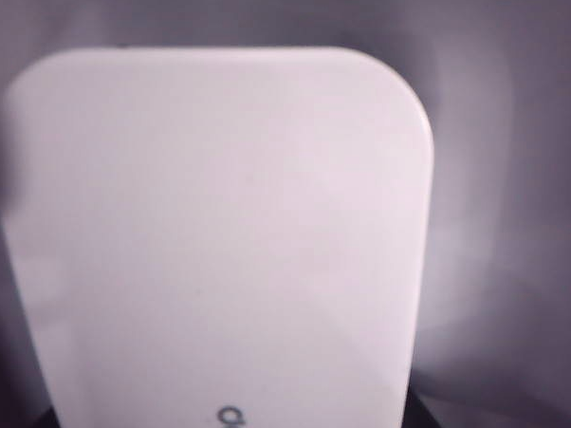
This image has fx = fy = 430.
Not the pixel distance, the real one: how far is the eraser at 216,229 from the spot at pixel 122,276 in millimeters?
~17 millimeters
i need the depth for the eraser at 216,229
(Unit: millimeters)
~62 millimeters
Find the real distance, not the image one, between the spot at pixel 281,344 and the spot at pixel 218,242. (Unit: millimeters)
~20 millimeters
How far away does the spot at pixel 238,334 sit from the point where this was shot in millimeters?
~69 millimeters
